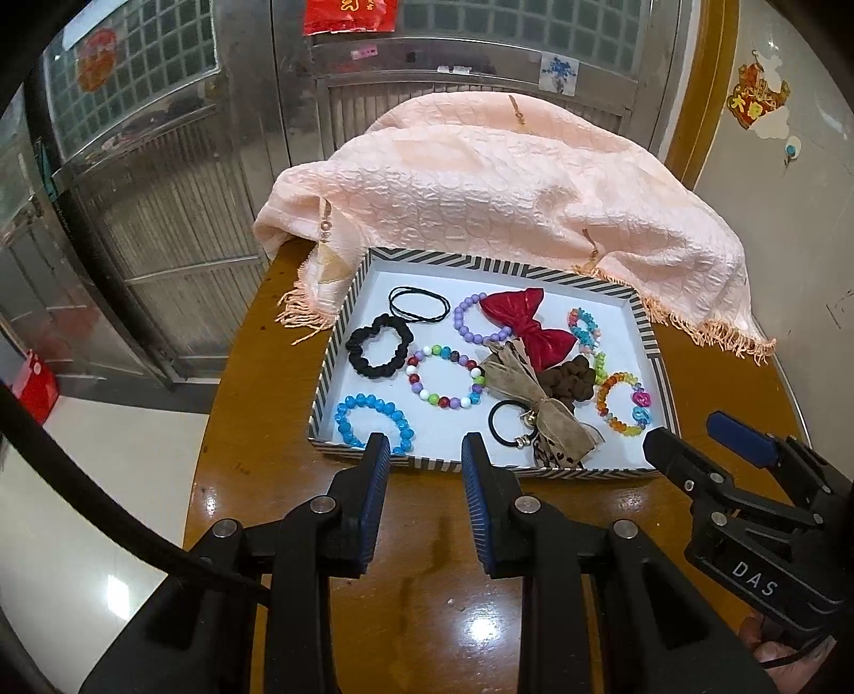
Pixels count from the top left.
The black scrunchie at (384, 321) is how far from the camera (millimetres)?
320 mm.

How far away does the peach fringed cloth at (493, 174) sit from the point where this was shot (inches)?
13.3 in.

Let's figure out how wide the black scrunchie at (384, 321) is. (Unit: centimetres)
6.3 cm.

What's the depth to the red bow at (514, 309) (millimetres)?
324 mm.

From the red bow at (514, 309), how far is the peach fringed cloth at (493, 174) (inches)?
6.6 in.

